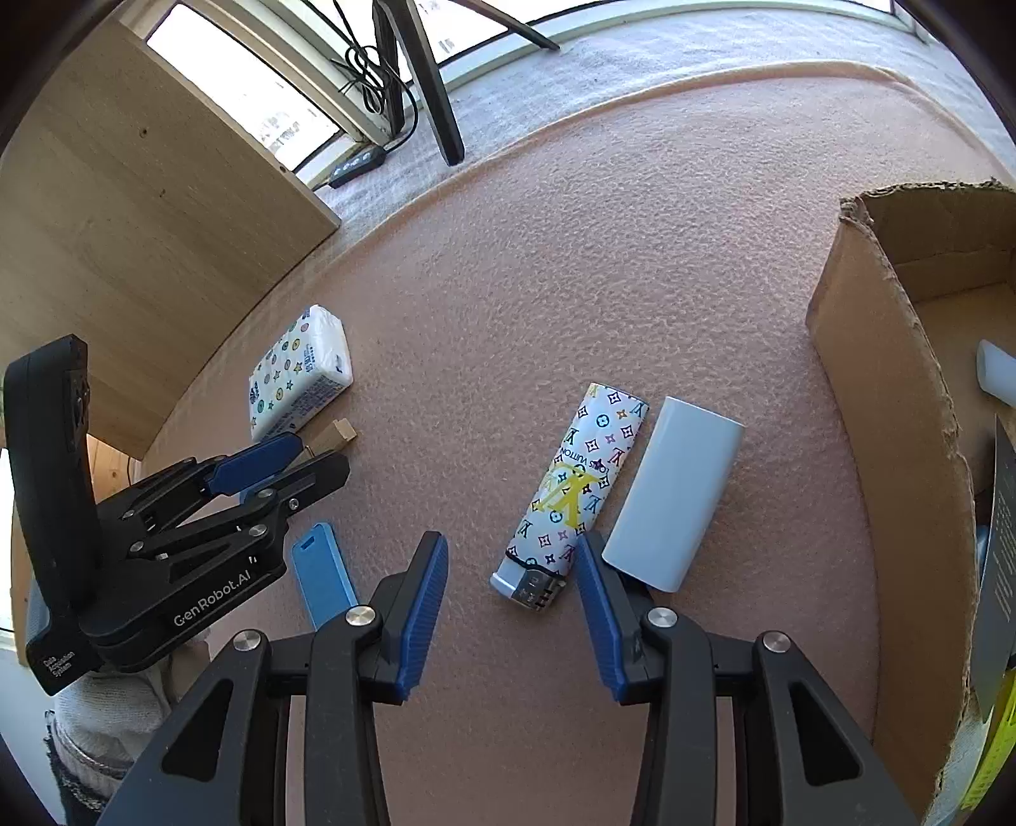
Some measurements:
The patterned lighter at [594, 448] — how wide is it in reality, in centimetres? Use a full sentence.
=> The breadth of the patterned lighter at [594, 448] is about 2.2cm.
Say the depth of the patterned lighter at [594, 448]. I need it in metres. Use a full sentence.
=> The depth of the patterned lighter at [594, 448] is 0.129m.
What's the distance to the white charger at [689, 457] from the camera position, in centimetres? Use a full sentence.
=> The white charger at [689, 457] sits 9.3cm from the camera.
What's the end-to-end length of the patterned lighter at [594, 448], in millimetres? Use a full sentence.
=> Lengthwise, the patterned lighter at [594, 448] comes in at around 80mm.
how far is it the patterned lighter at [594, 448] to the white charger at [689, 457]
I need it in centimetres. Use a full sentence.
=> As the crow flies, the patterned lighter at [594, 448] to the white charger at [689, 457] is 4.0cm.
